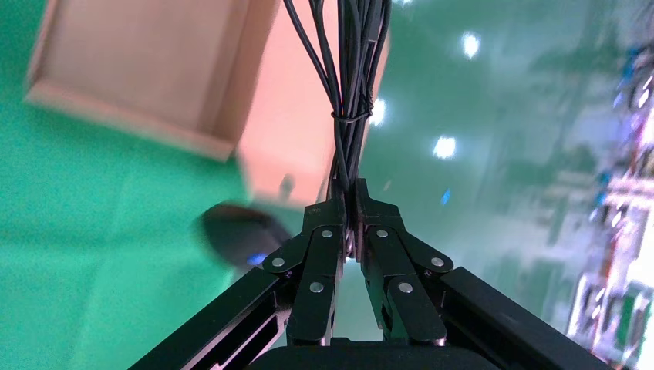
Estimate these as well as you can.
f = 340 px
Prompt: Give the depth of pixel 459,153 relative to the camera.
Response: 74.5 centimeters

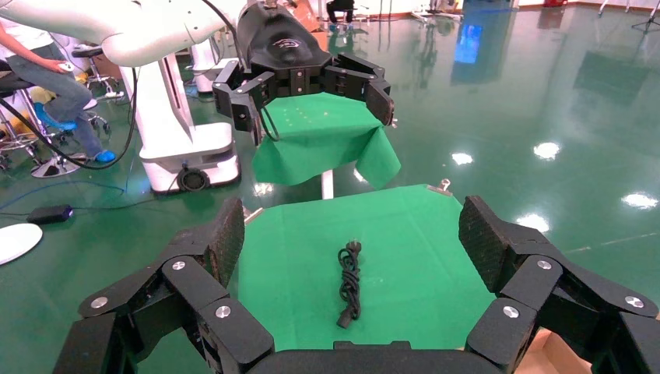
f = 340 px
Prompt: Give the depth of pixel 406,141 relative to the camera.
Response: 227.7 centimeters

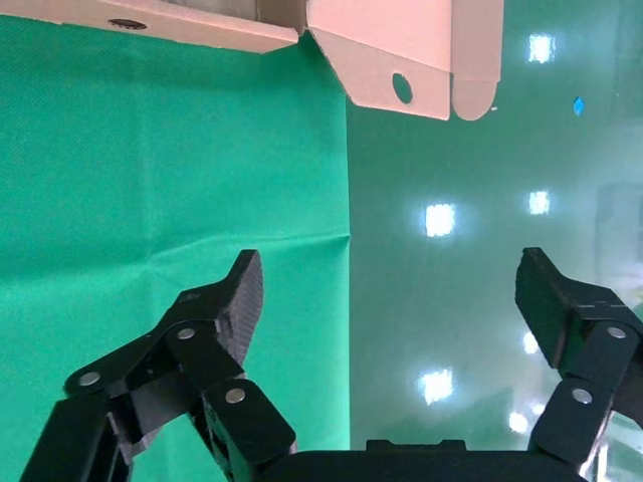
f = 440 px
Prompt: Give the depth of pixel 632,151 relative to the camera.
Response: 63.9 centimeters

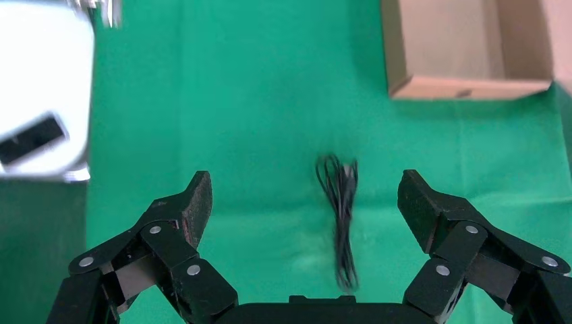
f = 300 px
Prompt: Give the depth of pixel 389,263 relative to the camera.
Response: 34.5 centimeters

